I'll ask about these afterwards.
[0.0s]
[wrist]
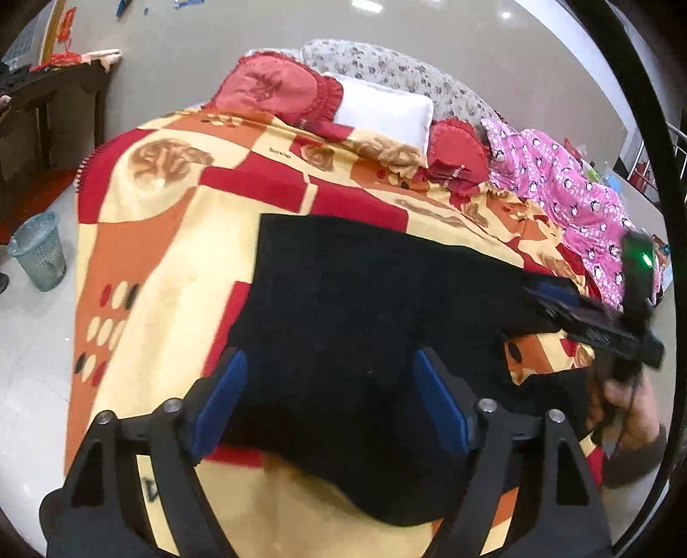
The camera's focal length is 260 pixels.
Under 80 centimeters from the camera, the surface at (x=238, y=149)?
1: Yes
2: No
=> 1: Yes
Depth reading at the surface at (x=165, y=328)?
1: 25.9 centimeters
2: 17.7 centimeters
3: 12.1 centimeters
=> 2: 17.7 centimeters
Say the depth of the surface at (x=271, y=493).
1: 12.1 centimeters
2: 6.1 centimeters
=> 1: 12.1 centimeters
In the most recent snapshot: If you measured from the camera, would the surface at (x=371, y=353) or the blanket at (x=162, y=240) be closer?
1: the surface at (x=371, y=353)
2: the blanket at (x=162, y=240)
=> 1: the surface at (x=371, y=353)
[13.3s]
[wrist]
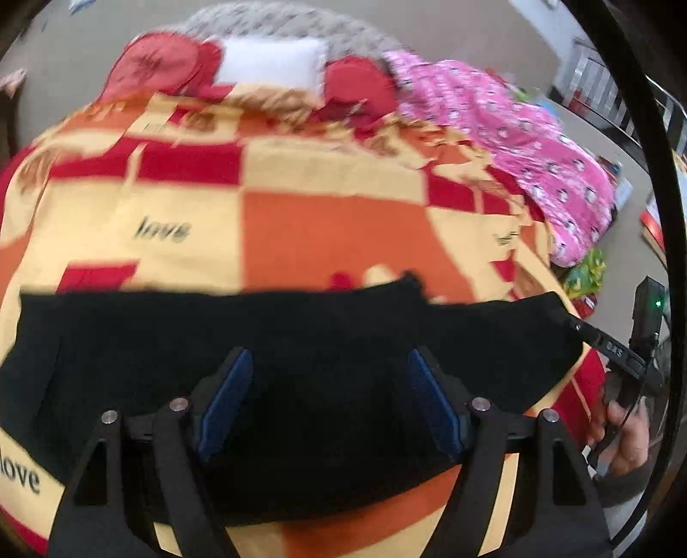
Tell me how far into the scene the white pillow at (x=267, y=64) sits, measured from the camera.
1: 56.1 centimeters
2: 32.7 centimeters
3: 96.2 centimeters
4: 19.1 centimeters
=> 1: 56.1 centimeters
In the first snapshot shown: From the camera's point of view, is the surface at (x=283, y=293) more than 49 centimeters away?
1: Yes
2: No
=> 2: No
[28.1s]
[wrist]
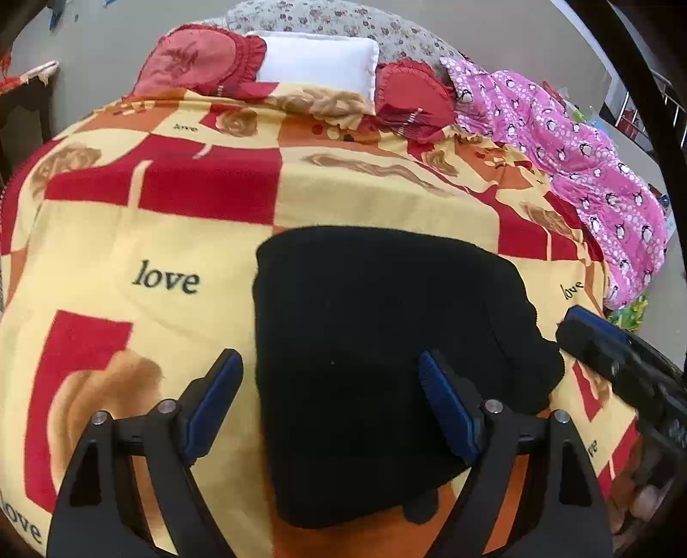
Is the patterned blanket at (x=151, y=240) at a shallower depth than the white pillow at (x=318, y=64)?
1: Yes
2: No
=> 1: Yes
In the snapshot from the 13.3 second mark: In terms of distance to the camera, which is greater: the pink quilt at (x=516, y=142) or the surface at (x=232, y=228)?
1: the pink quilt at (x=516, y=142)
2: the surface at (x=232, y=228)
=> 1: the pink quilt at (x=516, y=142)
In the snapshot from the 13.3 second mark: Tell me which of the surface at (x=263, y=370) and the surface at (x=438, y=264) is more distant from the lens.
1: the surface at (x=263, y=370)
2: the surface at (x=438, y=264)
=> 2: the surface at (x=438, y=264)
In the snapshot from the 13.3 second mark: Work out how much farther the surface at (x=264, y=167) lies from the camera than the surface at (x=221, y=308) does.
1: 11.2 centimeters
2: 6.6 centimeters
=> 1: 11.2 centimeters
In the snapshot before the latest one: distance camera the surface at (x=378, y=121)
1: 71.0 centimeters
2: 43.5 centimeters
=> 1: 71.0 centimeters
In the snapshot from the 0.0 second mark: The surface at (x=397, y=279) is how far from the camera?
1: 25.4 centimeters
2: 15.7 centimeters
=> 1: 25.4 centimeters
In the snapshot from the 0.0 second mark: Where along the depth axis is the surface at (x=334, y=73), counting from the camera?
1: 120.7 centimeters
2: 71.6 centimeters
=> 2: 71.6 centimeters
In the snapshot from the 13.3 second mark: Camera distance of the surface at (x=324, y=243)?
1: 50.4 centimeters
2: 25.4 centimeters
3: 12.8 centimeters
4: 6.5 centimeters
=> 2: 25.4 centimeters
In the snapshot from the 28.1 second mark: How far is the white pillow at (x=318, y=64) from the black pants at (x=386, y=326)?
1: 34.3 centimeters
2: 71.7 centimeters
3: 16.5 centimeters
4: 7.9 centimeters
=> 2: 71.7 centimeters
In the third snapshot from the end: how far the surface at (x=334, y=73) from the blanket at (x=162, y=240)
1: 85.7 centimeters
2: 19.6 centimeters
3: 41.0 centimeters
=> 1: 85.7 centimeters
